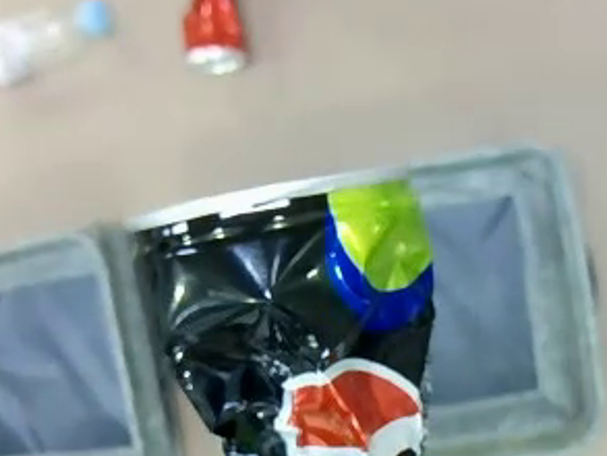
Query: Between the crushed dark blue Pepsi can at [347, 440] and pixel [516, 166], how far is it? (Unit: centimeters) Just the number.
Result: 46
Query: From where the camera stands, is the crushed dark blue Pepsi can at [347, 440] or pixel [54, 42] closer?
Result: crushed dark blue Pepsi can at [347, 440]
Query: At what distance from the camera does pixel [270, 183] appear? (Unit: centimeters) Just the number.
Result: 63
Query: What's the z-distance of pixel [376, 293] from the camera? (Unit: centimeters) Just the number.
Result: 12
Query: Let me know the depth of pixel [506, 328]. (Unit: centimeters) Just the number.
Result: 58
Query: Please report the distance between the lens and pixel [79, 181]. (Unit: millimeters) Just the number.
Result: 676
